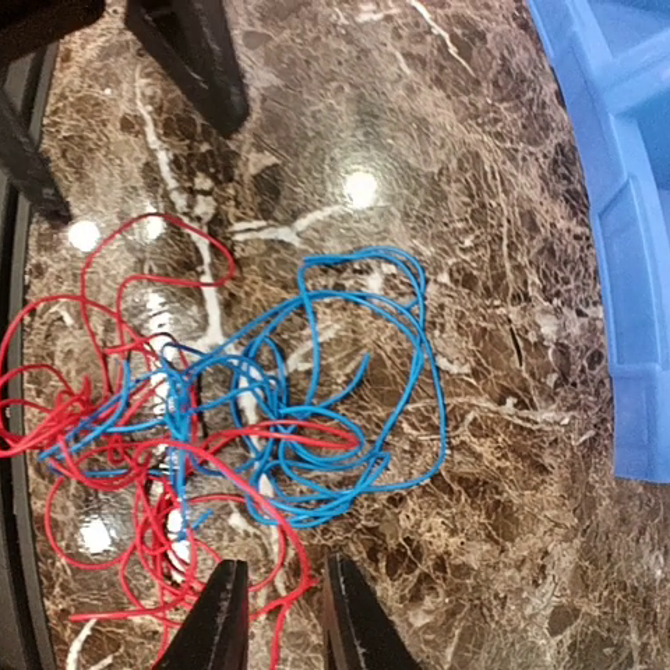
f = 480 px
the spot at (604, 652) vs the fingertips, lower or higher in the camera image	lower
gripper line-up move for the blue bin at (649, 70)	139 millimeters to the right and 125 millimeters up
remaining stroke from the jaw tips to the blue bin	96 millimeters
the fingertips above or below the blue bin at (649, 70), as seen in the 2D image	below
